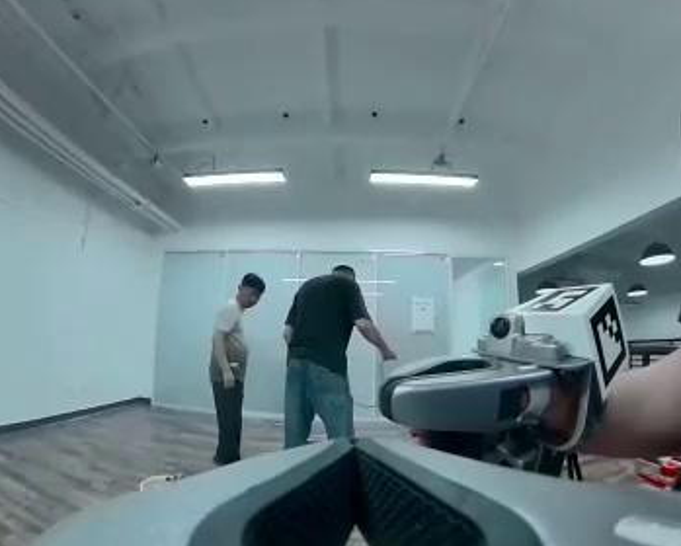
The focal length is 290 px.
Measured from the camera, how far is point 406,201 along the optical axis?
4.42m

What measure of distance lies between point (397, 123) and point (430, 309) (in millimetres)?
2514

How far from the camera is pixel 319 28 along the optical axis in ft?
7.60

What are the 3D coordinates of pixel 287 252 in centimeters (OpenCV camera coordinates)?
(-76.5, -30.4, 425.6)

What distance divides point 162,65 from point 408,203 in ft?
12.01

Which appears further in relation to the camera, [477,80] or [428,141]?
[428,141]

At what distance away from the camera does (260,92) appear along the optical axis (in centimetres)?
308.3

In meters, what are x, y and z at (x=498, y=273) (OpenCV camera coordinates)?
(2.414, -0.011, 4.186)

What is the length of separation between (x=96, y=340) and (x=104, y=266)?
3.192 ft

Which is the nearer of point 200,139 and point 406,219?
point 200,139

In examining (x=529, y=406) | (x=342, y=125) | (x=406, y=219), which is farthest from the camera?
(x=406, y=219)

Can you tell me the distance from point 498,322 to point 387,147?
4020 millimetres

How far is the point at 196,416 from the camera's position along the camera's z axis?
3.51m

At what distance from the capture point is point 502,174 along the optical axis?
13.488ft

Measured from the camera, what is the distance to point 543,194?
353.0cm

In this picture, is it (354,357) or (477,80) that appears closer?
(477,80)

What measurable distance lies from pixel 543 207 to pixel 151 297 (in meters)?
5.94

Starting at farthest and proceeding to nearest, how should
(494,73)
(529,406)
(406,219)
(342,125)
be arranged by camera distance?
1. (406,219)
2. (342,125)
3. (494,73)
4. (529,406)

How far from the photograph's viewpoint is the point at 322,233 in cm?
432.1

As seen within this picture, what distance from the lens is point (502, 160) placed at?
3.82 meters

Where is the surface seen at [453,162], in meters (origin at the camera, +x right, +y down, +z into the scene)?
(1.619, -1.611, 4.001)

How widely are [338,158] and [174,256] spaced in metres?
2.90

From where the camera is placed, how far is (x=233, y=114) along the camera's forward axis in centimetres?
338.5
